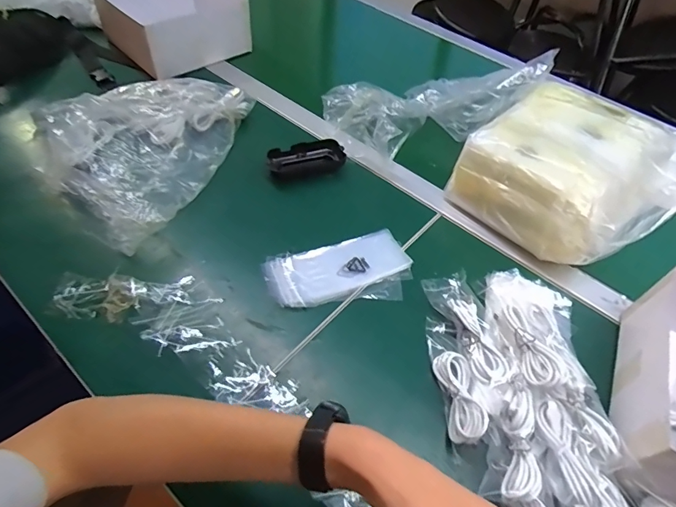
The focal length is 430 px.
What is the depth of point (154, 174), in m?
0.520
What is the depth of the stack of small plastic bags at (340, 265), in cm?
52.1
